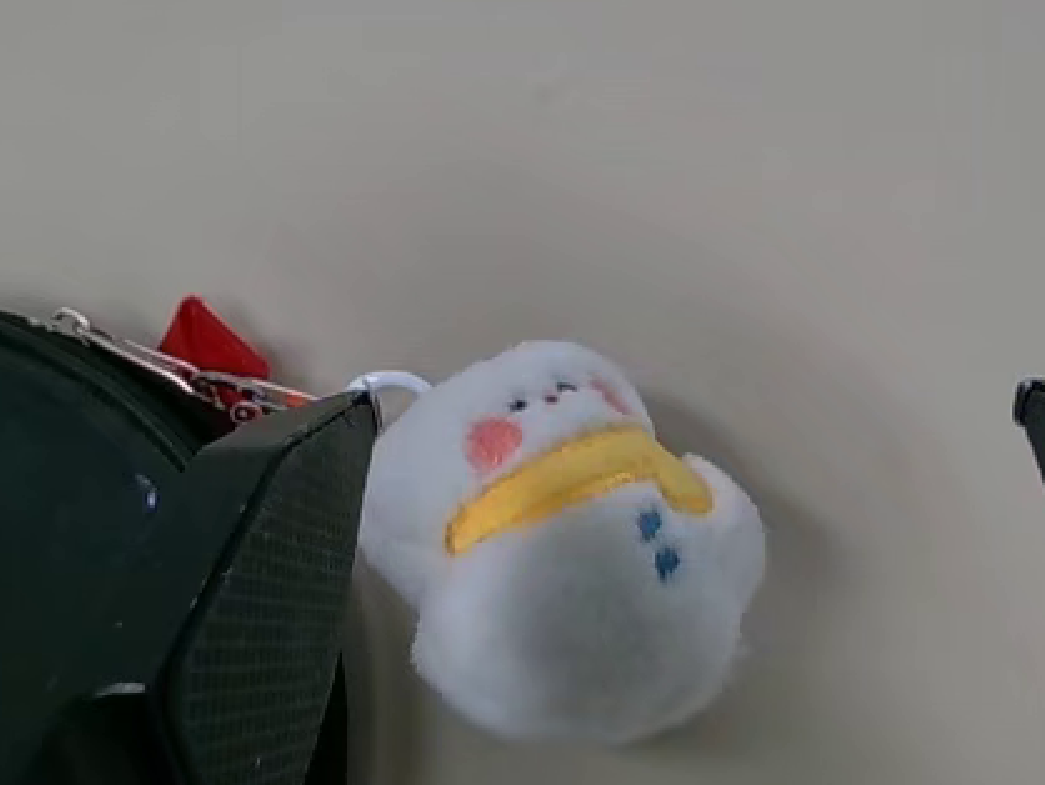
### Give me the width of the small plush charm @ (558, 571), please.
6.3 centimeters.

